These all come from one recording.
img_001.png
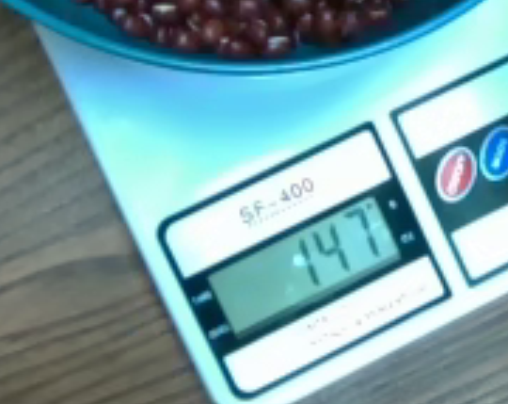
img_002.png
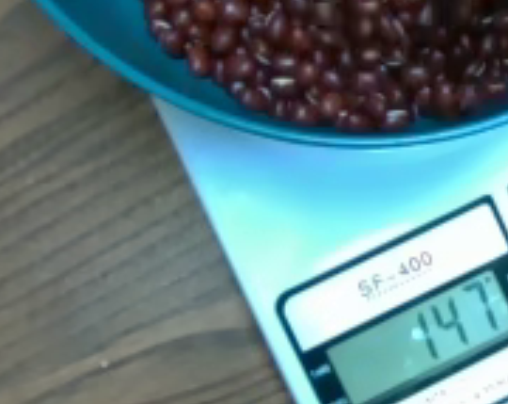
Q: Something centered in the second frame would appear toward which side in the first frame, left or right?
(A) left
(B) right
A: A
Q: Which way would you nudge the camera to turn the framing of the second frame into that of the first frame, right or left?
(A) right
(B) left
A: A
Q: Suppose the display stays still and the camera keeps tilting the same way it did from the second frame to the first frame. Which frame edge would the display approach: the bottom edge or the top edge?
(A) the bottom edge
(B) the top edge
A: B
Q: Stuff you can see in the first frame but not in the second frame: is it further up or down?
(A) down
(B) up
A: A
